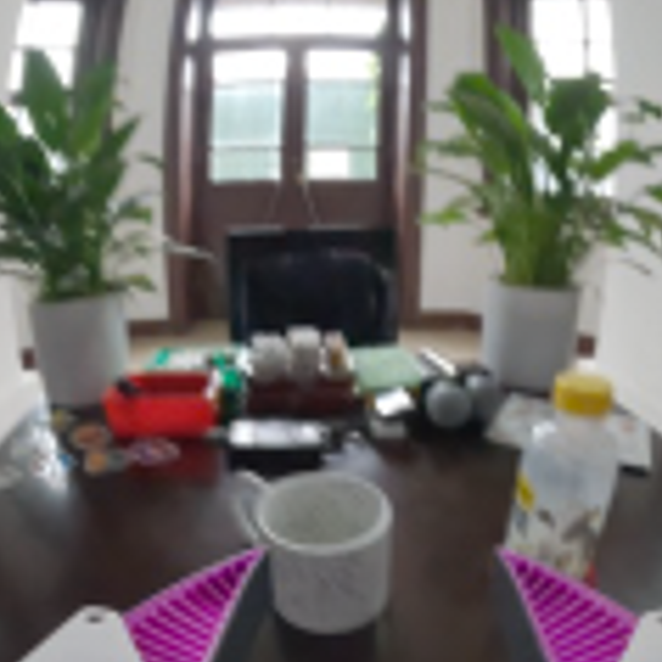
proximity winner pixel column 244, row 131 vs pixel column 193, row 591 = pixel column 193, row 591
proximity winner pixel column 300, row 75 vs pixel column 440, row 653 = pixel column 440, row 653
distance pixel column 244, row 131 to pixel column 440, row 283 (meters) = 1.9
pixel column 451, row 300 depth (meters) = 3.7
measured depth of pixel column 395, row 120 (meters) = 3.5
